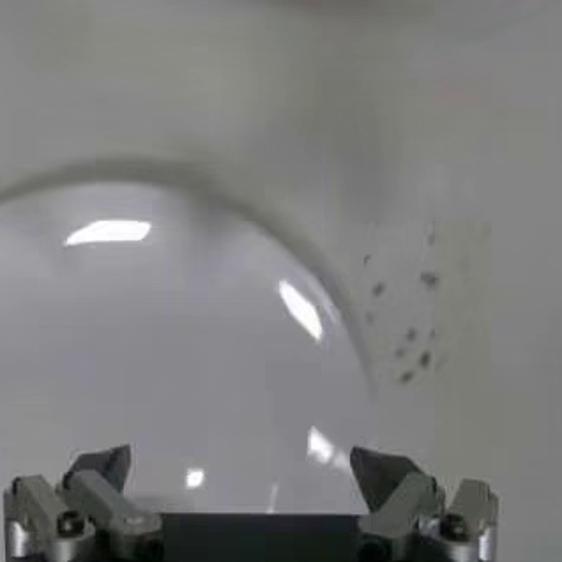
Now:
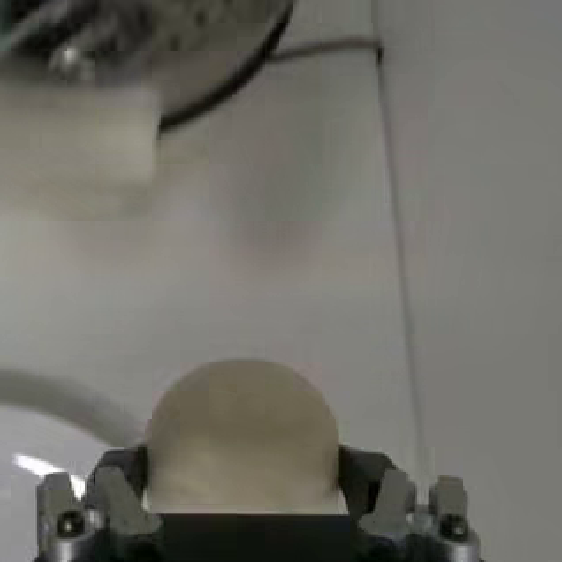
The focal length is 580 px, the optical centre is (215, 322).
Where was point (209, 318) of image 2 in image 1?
[395, 164]
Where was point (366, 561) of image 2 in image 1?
on the gripper
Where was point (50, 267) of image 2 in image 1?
[232, 75]
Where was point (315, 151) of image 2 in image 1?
out of view
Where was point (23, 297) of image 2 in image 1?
[201, 104]
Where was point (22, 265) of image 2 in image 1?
[202, 67]
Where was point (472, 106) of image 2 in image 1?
out of view
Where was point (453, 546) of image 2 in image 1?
on the gripper
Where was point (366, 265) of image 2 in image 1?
out of view
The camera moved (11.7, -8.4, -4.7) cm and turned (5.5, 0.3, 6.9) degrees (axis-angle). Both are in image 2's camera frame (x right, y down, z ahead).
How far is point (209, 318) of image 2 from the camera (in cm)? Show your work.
In image 1: (395, 164)
Lens distortion: small
Corrected for the turn = (395, 164) rotated by (-5.5, -0.3, -6.9) degrees = (371, 203)
Parallax in x = 371 - 209 = 162 px
Pixels from centre = 371 - 215 = 156 px
Depth = (focal length * move right - pixels from centre * move ahead) / parallax = (580 * 11.7 - 156 * (-4.7)) / 162 = (6786 - (-733.2)) / 162 = 7519.2 / 162 = 46.4 cm
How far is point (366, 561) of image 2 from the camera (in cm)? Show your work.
In image 1: it moves with the camera, so can't triangulate
Depth ~ 14.6 cm
